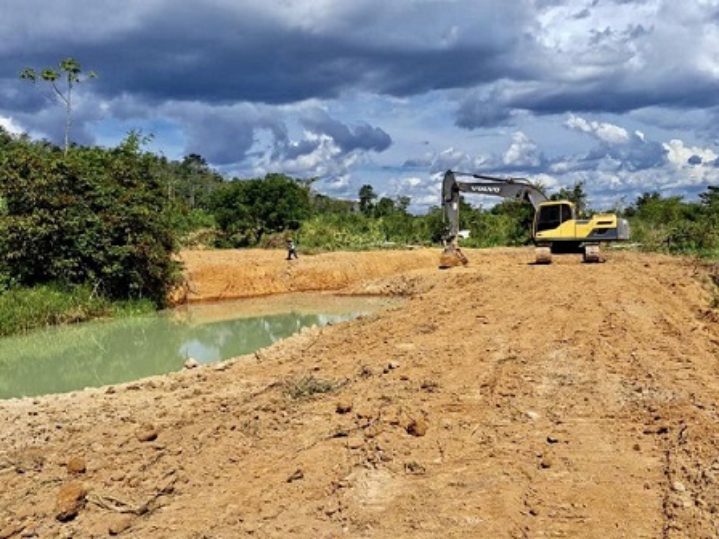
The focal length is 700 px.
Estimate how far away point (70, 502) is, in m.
5.062
